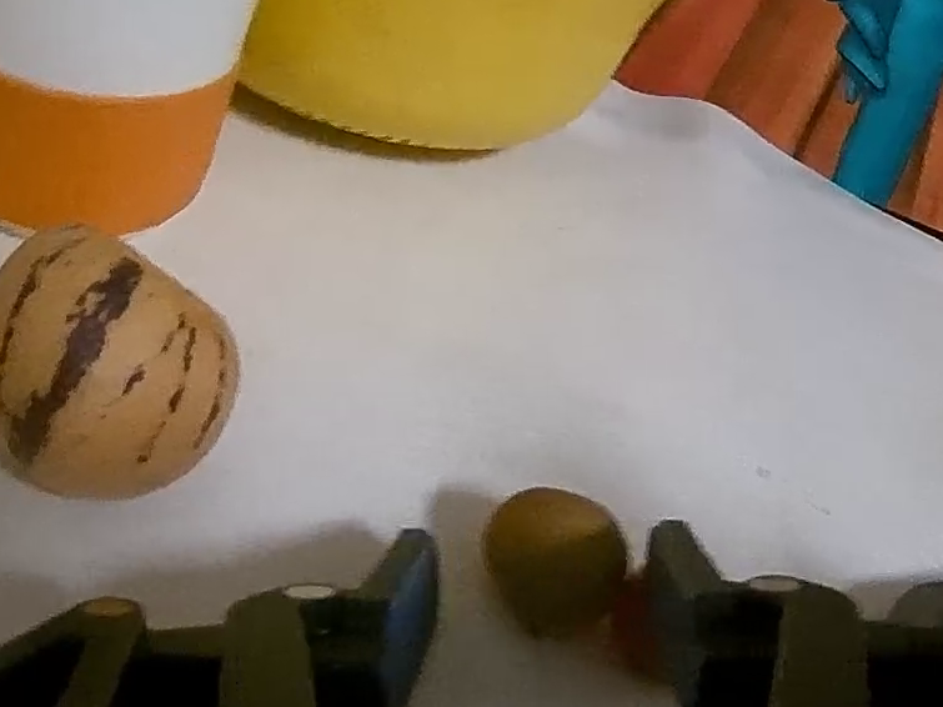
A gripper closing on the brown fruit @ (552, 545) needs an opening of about 26 mm.
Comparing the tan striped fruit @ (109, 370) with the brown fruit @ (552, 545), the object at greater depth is the brown fruit.
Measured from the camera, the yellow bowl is 253 mm away.
